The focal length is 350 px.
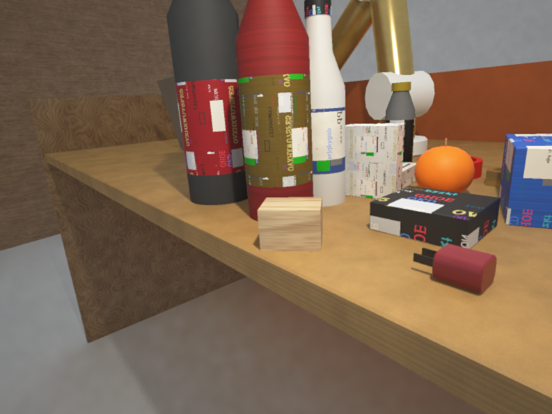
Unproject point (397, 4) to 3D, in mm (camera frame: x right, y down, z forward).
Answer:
(242, -405, 703)

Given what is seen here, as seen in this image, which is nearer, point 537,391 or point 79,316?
point 537,391

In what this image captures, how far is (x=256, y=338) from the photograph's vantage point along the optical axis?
1410mm

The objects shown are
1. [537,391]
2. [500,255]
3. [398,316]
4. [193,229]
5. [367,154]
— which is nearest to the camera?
[537,391]

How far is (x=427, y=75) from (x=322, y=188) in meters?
0.470

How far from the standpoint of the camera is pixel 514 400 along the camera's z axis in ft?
0.530

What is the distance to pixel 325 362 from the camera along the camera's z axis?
4.127 ft

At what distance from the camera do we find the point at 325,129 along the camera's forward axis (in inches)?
15.86

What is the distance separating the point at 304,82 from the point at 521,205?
0.235m

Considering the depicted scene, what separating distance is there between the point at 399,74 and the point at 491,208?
0.489m

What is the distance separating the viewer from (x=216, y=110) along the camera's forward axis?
430mm

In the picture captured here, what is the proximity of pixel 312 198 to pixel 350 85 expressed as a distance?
947 millimetres

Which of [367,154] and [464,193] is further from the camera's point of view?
[367,154]

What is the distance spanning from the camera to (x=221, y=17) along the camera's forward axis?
40.8cm

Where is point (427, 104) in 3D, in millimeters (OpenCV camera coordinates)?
(313, -212, 730)

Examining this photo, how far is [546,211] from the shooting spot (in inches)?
12.52

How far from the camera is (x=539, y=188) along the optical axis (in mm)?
316
